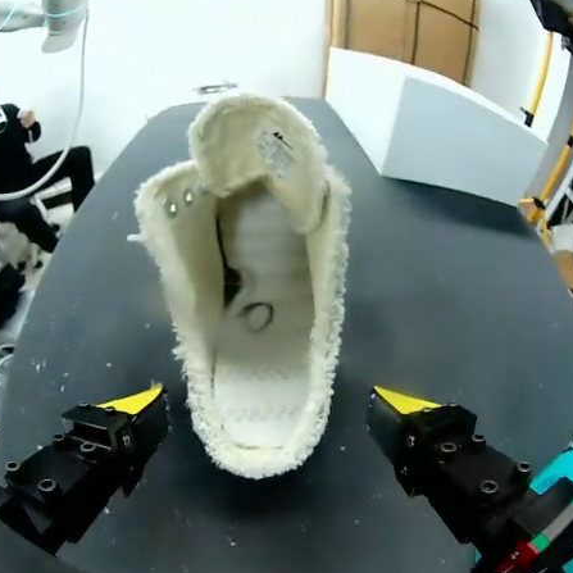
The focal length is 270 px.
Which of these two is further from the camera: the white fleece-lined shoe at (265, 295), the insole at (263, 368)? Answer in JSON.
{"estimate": "white fleece-lined shoe"}
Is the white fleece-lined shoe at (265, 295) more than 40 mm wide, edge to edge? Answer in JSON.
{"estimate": true}
